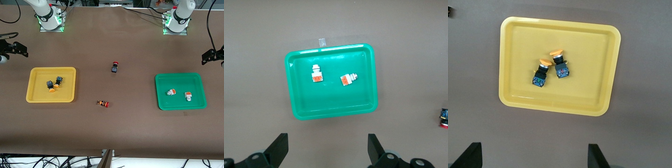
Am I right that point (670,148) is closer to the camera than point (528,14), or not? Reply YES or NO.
NO

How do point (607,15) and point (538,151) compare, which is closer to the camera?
point (607,15)

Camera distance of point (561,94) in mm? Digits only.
572

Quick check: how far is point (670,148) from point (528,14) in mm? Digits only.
611

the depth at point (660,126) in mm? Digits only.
588

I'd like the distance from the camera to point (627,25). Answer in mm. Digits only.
517

